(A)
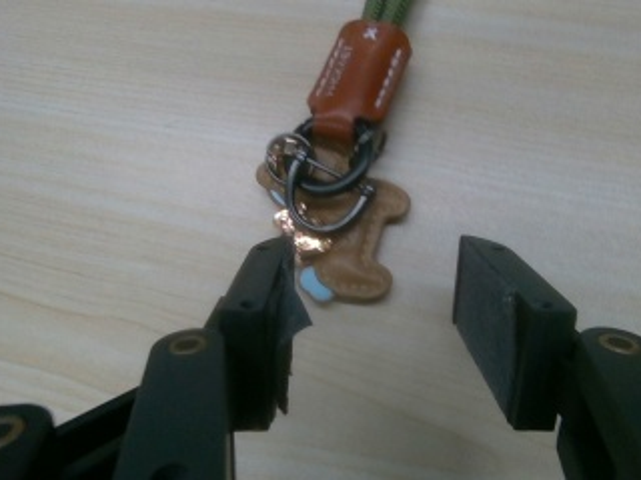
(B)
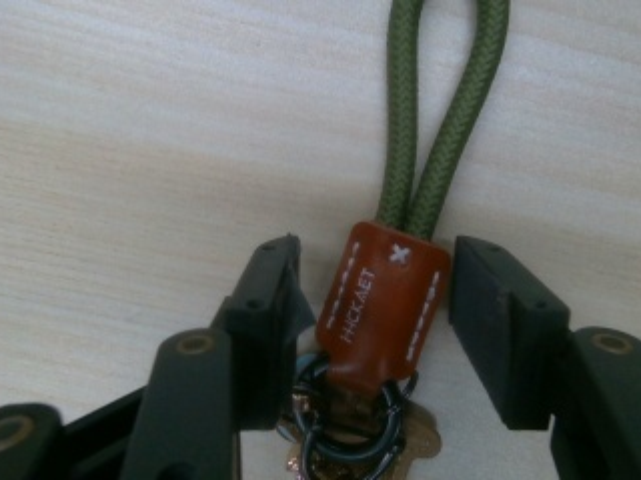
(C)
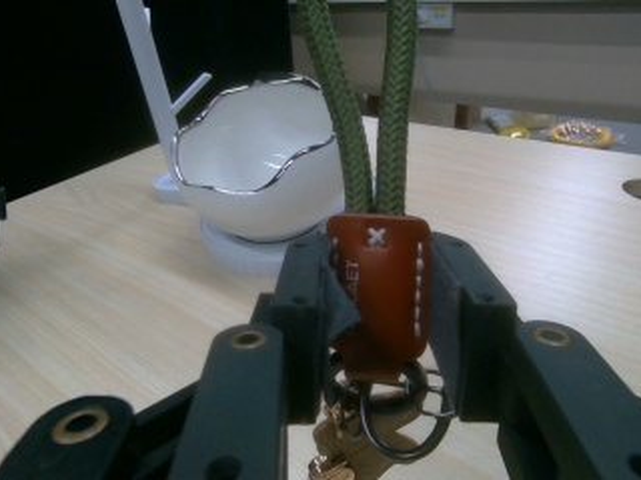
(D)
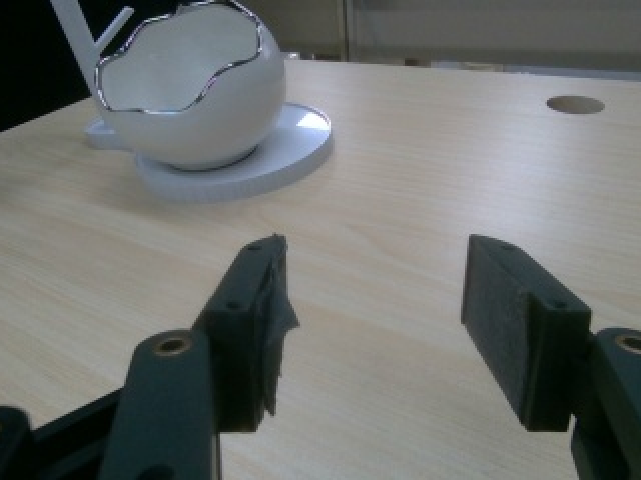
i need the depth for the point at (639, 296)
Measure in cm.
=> 20.2
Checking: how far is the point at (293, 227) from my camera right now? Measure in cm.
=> 28.2
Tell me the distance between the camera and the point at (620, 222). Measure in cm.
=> 24.8
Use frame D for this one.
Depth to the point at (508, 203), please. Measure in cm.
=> 27.7
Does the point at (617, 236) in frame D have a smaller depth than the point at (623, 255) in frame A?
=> Nope.
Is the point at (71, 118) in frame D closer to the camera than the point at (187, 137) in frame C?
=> Nope.
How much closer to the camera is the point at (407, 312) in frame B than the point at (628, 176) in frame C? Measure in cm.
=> 30.7
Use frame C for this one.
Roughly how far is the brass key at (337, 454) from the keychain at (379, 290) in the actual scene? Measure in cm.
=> 3.9
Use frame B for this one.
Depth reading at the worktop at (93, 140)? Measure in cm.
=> 11.9
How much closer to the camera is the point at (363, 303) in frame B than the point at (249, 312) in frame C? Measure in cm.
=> 19.7
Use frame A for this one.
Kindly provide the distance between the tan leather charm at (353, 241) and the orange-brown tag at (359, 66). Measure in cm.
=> 5.3
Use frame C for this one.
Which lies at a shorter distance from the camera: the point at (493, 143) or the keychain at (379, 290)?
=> keychain at (379, 290)
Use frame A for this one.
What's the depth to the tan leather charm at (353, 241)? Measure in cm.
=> 13.4
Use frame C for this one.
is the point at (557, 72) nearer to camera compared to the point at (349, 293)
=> Nope.
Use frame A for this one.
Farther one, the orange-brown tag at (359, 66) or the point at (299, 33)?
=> point at (299, 33)
